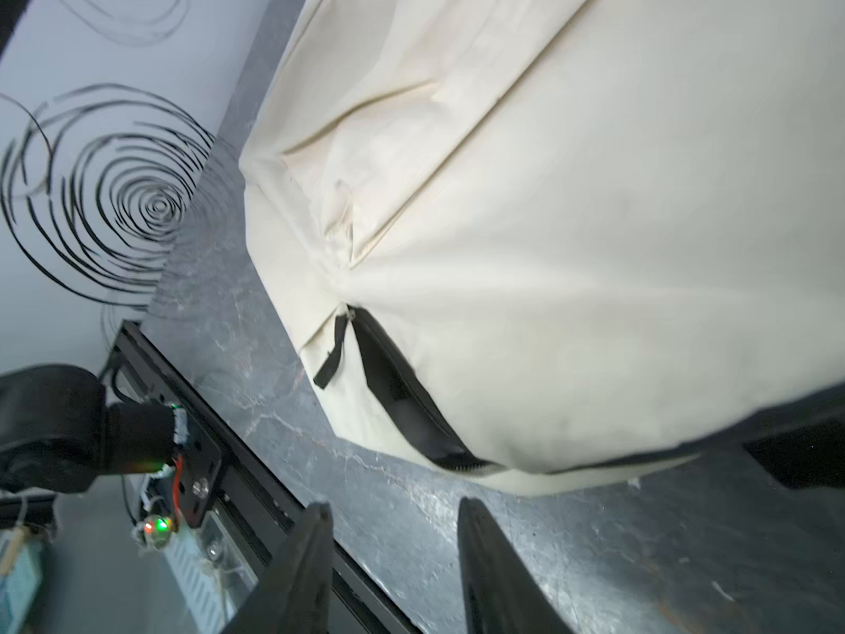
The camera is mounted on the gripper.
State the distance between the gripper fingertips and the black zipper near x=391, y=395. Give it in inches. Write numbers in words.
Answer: Four inches.
